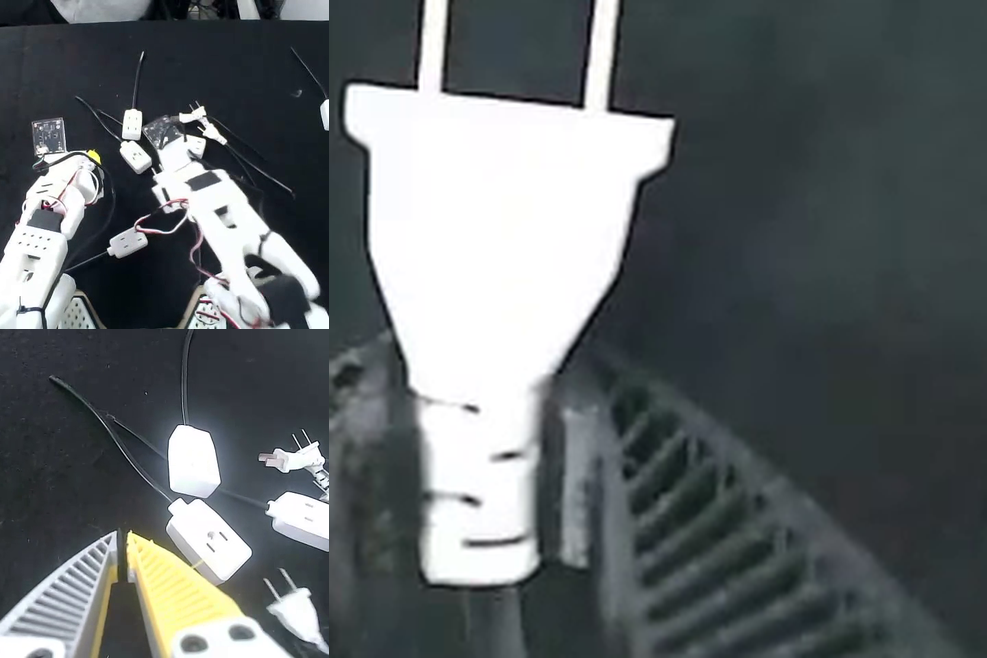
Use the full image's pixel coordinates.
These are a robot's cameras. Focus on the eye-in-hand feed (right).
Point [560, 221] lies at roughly 10.3 centimeters from the camera.
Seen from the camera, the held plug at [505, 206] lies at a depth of 10.2 centimeters.
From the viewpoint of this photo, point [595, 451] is 11.3 centimeters away.
